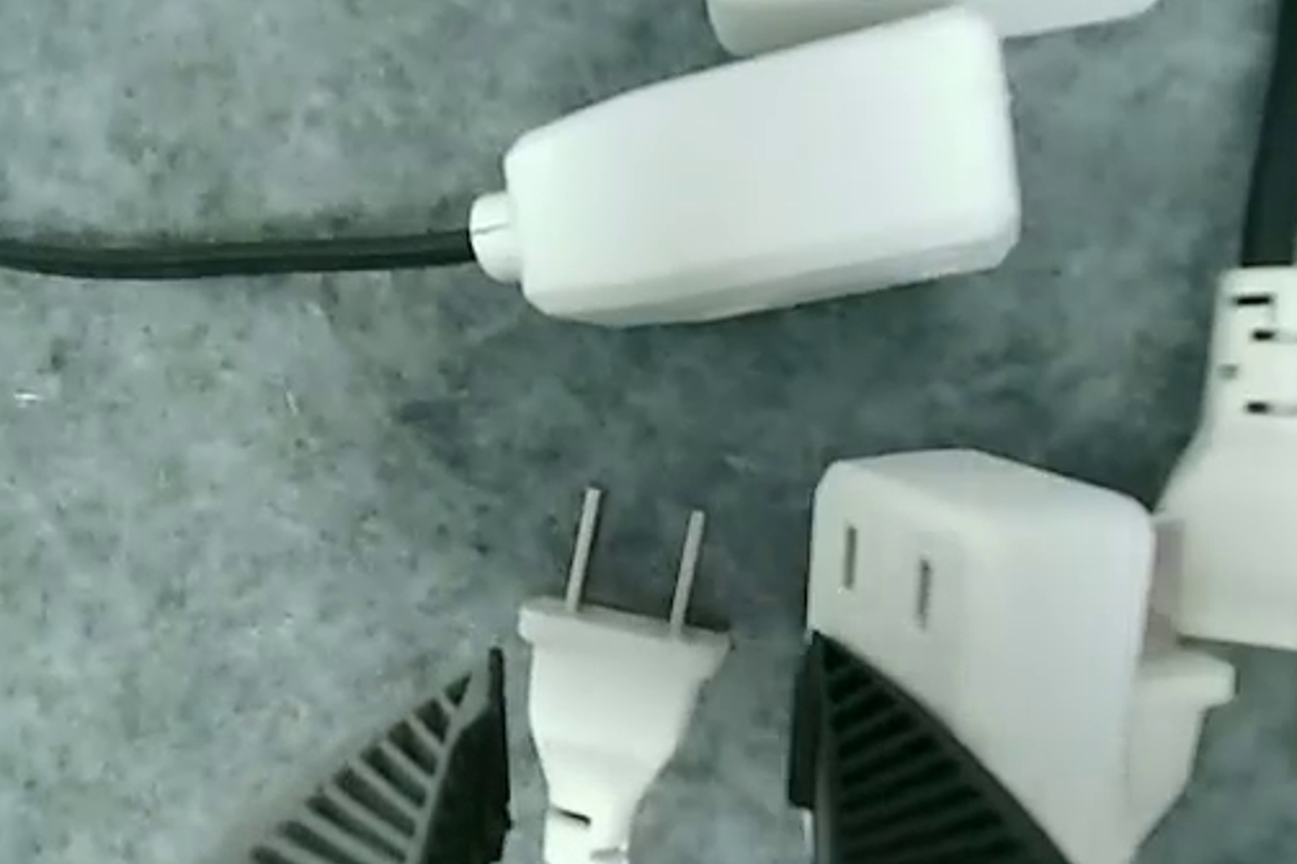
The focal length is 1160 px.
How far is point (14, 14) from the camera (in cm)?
15.6
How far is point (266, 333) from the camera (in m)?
0.153
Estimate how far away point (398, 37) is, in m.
0.147
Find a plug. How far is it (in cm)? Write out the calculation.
Pixel: (1257, 517)
Endpoints: (1269, 269), (1269, 646)
Apparent size = 646 − 269 = 377 px
Real size ≈ 4.0 cm
Distance = focal length × real size ÷ apparent size = 1160 × 4.0 ÷ 377 = 12.3 cm
